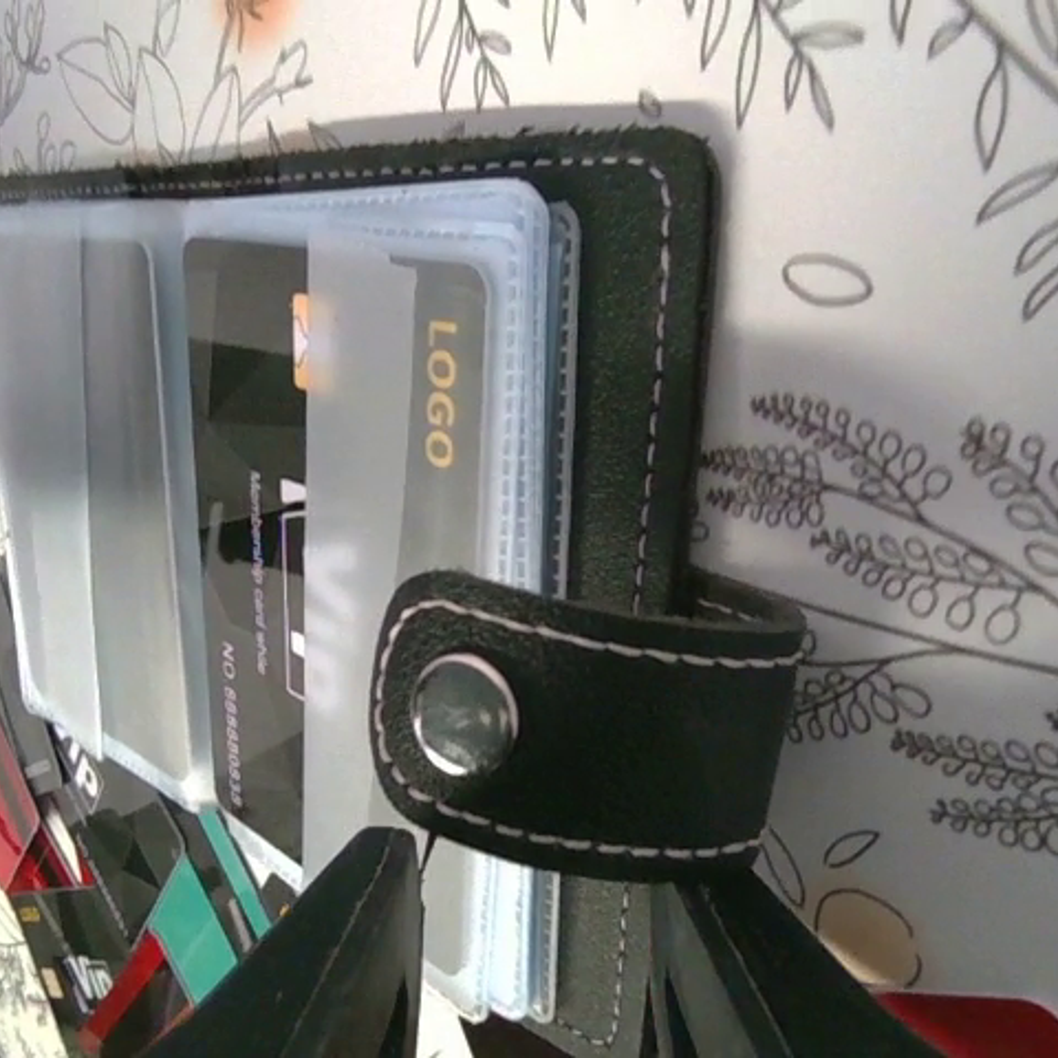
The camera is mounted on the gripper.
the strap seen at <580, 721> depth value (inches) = 3
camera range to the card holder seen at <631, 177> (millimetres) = 85
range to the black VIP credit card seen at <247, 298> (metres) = 0.11
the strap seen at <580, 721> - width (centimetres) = 2
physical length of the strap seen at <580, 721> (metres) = 0.03
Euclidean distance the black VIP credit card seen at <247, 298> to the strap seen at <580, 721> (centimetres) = 7
